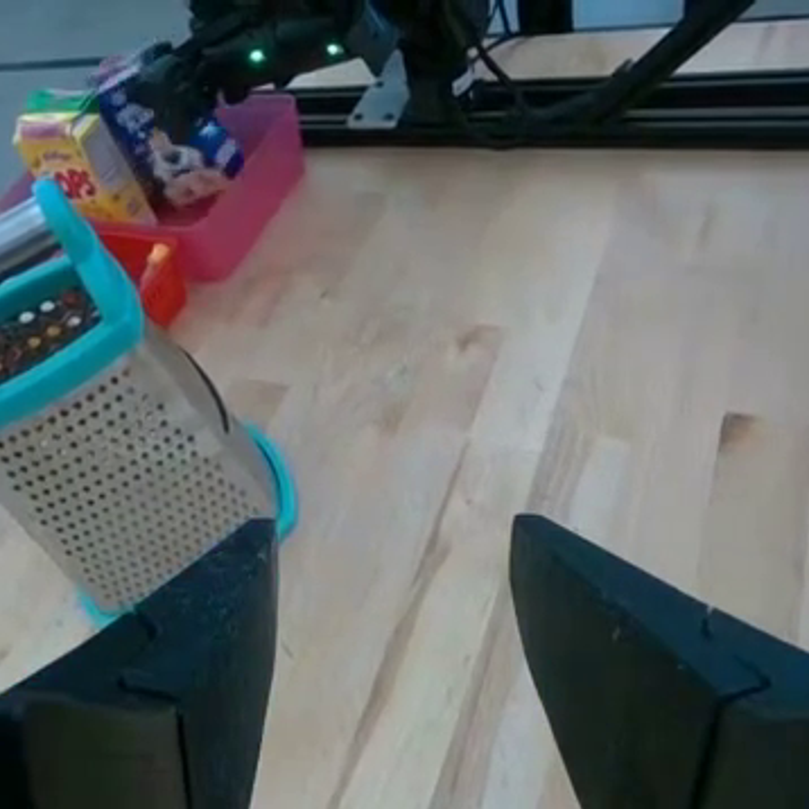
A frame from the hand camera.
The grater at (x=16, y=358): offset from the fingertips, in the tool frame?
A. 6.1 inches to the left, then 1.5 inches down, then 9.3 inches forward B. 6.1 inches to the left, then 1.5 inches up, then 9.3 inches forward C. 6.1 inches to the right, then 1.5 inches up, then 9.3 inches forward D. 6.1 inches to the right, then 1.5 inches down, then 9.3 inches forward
A

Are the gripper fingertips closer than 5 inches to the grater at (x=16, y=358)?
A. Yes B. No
B

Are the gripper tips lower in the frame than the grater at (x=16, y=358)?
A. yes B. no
A

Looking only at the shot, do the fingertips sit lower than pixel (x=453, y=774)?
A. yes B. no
B

